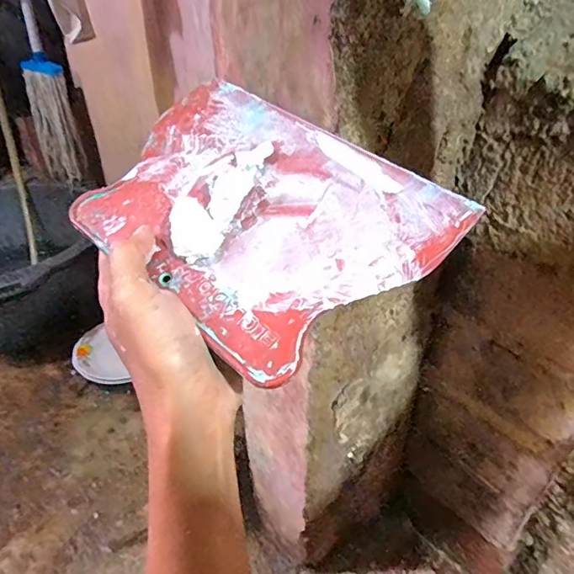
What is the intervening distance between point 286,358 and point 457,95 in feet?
0.934

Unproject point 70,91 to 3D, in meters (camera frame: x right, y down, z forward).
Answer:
(-0.580, -0.524, 1.308)

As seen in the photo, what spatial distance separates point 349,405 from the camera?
21.06 inches

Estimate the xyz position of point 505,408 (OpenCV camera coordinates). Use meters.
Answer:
(0.240, 0.134, 0.538)

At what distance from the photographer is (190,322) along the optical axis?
23.6 centimetres

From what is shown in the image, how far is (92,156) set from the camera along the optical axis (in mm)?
1365

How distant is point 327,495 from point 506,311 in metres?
0.311

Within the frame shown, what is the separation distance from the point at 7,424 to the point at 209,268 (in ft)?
3.101

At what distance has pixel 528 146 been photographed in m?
0.404

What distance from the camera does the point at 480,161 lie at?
1.439 feet

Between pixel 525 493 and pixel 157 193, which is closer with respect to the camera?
pixel 157 193

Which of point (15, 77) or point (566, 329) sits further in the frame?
point (15, 77)

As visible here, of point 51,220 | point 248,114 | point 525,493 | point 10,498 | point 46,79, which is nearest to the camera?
point 248,114

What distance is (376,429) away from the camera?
614mm

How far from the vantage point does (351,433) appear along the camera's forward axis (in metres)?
0.568

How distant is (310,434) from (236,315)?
31.5cm

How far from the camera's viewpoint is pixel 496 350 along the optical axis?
51.5 centimetres

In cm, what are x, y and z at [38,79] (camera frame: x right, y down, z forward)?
(-64.9, -54.2, 127.6)

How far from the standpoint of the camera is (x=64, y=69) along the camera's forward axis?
128.6 cm

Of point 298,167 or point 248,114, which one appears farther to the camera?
point 248,114

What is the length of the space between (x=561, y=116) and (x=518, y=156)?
0.046 metres

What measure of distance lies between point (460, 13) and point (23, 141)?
1.351 m

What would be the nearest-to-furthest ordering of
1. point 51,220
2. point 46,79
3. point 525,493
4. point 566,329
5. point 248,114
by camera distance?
point 248,114 → point 566,329 → point 525,493 → point 46,79 → point 51,220
